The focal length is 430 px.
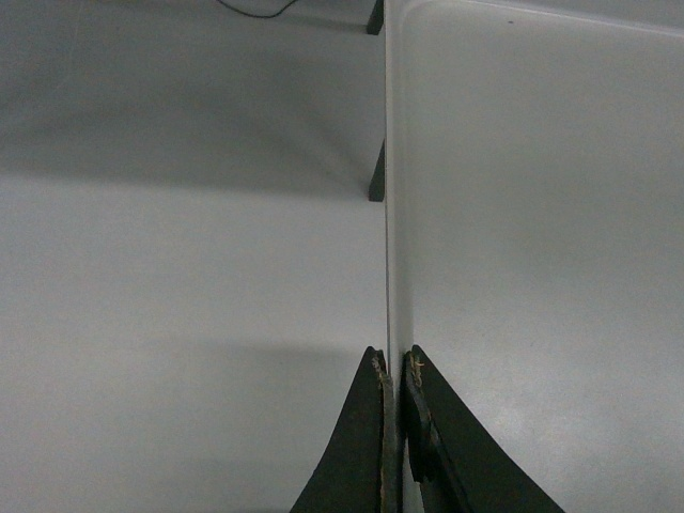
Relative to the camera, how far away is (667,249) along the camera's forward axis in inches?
5.31

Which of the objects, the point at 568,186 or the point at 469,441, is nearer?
the point at 469,441

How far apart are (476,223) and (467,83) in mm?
58

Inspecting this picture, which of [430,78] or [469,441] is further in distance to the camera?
[430,78]

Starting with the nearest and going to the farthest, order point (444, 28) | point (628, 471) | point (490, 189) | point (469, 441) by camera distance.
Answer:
point (469, 441), point (628, 471), point (490, 189), point (444, 28)

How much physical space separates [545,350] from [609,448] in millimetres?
28

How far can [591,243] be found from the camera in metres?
0.130

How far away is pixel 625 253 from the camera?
0.131 meters

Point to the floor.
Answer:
(183, 268)

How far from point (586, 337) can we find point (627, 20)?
152 millimetres

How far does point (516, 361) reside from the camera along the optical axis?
0.112 metres

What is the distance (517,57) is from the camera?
0.161 metres

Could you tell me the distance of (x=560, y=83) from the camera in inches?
6.23

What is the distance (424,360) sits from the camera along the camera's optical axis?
0.294 ft

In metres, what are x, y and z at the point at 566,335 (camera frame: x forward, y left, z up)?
(0.117, -0.058, -0.019)

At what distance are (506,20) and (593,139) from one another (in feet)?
0.211

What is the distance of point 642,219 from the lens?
0.137 m

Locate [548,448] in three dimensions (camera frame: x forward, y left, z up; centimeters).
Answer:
(10.4, -4.8, -4.5)
